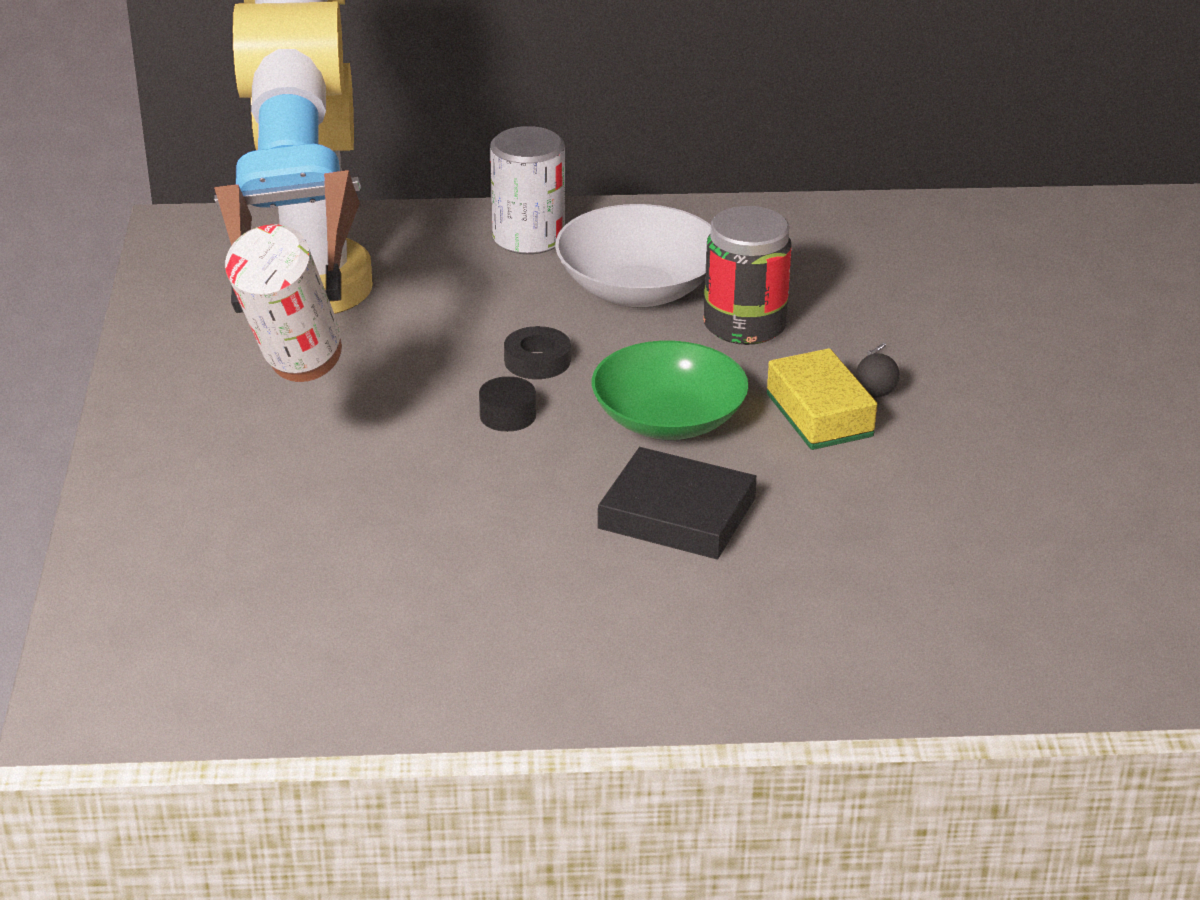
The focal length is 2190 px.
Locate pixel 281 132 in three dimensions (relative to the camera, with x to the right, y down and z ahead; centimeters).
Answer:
(-26.6, -26.5, 182.7)

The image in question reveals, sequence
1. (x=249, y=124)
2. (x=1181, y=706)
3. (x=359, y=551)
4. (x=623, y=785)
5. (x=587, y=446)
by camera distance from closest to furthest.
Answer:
(x=623, y=785)
(x=1181, y=706)
(x=359, y=551)
(x=587, y=446)
(x=249, y=124)

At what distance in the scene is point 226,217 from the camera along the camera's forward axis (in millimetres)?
1798

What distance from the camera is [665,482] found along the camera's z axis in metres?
1.844

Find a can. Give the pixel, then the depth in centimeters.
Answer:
(527, 189), 215.7 centimeters

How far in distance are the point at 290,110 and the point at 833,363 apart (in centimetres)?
53.3

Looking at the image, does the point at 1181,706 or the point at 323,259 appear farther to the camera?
the point at 323,259

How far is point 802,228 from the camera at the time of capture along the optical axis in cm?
225.2

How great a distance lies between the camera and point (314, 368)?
1.796 meters

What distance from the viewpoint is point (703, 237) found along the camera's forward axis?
2163 mm

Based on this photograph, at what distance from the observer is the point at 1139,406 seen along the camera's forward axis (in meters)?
1.988

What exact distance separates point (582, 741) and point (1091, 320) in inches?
30.29

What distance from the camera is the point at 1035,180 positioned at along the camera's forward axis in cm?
252.4

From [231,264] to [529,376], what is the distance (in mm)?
391

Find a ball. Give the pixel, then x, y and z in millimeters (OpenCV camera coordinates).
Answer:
(878, 374), at (251, -68, 1971)

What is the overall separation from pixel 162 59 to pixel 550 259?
520 mm

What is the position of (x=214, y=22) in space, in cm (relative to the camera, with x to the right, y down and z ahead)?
(-41.6, -46.1, 235.8)

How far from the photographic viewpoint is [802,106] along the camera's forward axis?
8.050 feet

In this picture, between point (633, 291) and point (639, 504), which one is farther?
point (633, 291)
